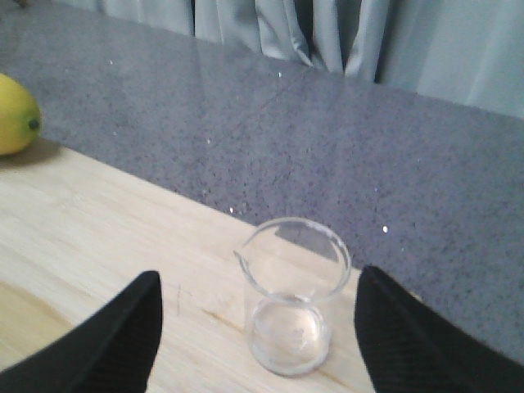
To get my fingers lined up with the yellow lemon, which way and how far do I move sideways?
Left by 17.8 cm
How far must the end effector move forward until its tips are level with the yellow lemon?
Approximately 20.1 cm
